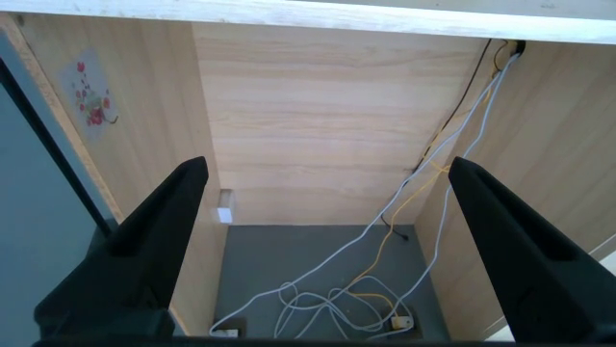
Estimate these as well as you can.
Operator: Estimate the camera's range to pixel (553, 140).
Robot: Looks like 0.659 m.
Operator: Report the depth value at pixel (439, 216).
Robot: Its depth is about 1.077 m.
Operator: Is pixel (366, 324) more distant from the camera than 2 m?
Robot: No
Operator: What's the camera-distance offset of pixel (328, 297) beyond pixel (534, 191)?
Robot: About 0.358 m further away.
